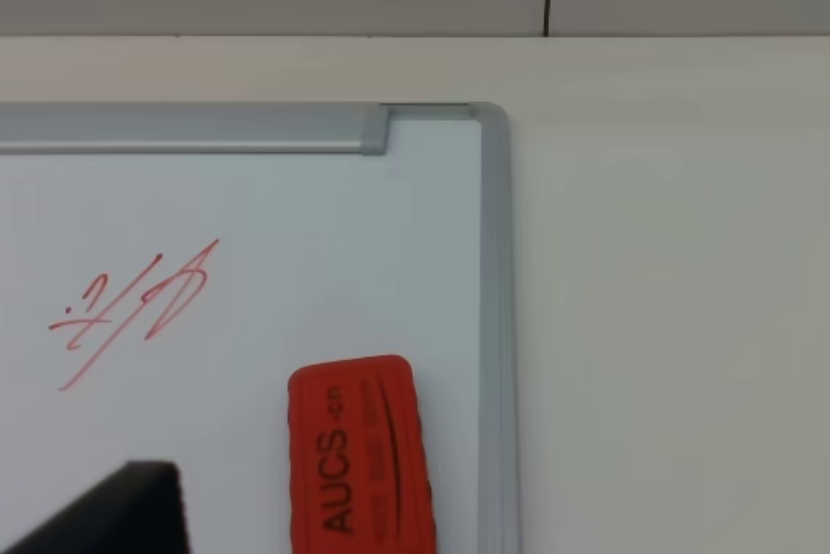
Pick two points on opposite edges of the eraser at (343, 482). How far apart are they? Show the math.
Actual span ~ 5.4 cm
Edge pixels: (290, 489), (426, 473)
Span in the image = sqrt((426 - 290)**2 + (489 - 473)**2) = 137 px
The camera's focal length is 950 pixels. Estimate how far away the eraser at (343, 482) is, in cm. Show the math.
Depth = focal length * actual span / span in the image = 950 * 5.4 / 137 = 37.4 cm
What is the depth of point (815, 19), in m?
0.640
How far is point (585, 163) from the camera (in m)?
0.556
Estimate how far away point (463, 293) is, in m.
0.482
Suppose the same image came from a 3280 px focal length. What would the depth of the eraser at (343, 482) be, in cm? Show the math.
Depth = focal length * actual span / span in the image = 3280 * 5.4 / 137 = 129.3 cm
